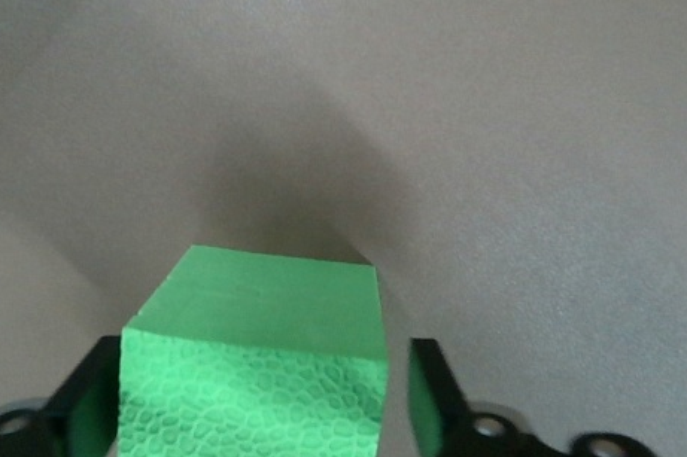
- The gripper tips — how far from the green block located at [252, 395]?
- The green block located at [252, 395] is 1.5 inches away.
